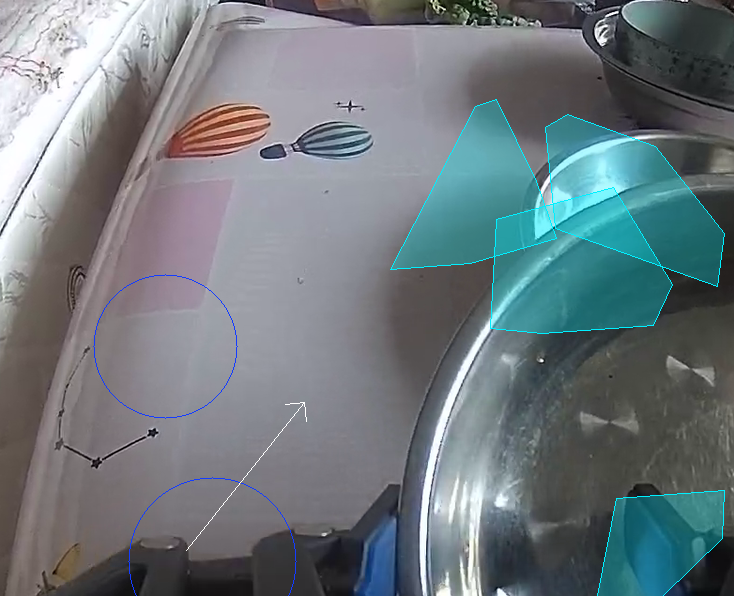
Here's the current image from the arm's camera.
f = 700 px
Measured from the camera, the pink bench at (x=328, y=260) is 31.8 centimetres away.
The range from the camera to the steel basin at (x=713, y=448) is 15.9 centimetres.
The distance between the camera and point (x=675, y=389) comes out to 16.6 centimetres.
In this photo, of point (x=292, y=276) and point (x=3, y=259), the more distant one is point (x=3, y=259).
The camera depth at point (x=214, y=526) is 22.4 centimetres.
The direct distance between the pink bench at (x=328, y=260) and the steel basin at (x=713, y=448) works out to 19.8 centimetres.
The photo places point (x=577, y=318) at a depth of 16.1 centimetres.
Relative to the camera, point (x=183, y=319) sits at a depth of 29.5 centimetres.
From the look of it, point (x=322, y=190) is 35.9 centimetres from the camera.
